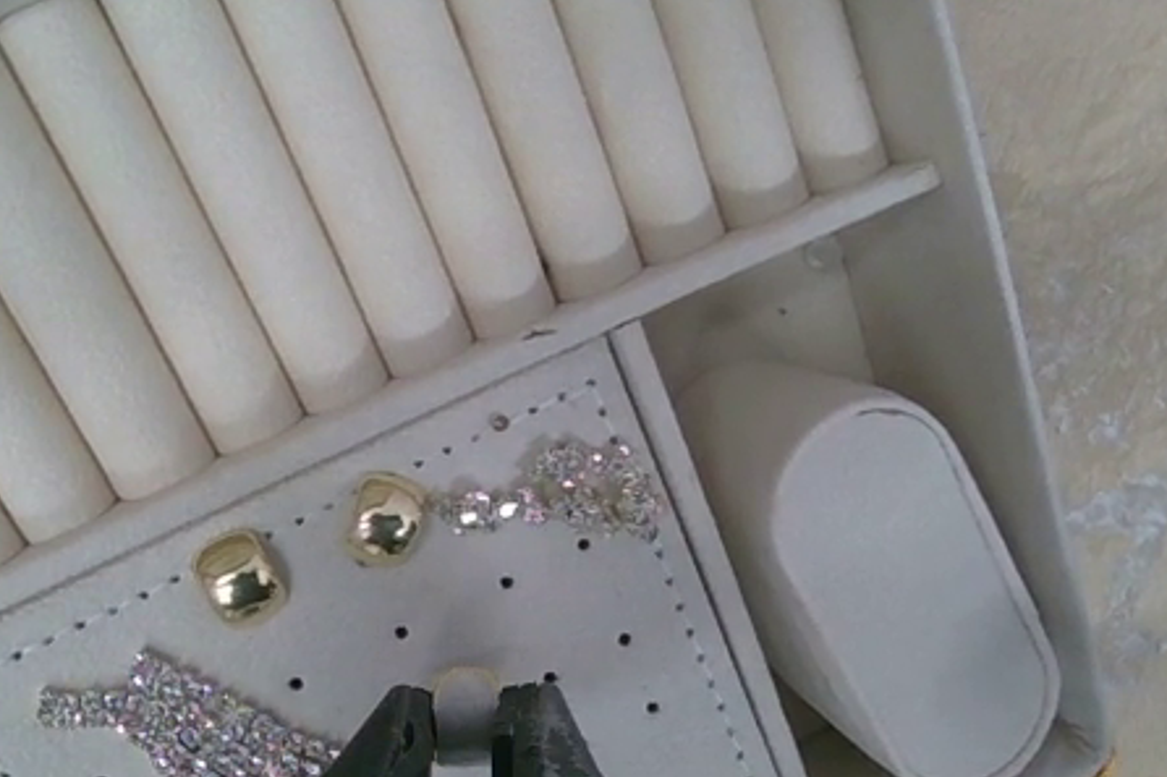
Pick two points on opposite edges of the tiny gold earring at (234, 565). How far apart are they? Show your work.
Actual span ≈ 1.2 cm
Edge pixels: (220, 536), (261, 618)
Apparent span = sqrt((261 - 220)^2 + (618 - 536)^2) = 92 px
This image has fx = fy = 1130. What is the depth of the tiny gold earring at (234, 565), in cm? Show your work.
Distance = focal length * actual span / apparent span = 1130 * 1.2 / 92 = 14.7 cm
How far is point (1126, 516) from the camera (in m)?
0.28
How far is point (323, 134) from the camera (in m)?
0.14
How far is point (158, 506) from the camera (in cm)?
14.3
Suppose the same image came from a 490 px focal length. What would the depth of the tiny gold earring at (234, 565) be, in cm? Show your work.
Distance = focal length * actual span / apparent span = 490 * 1.2 / 92 = 6.4 cm
